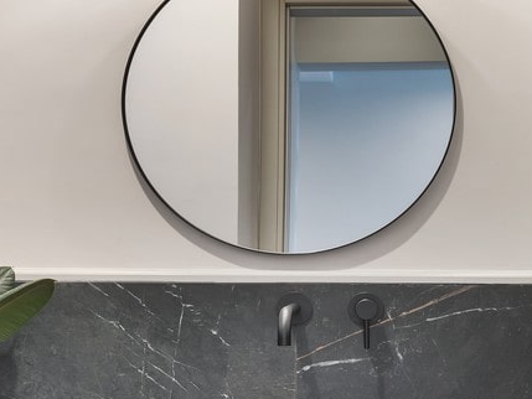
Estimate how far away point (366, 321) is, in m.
2.561
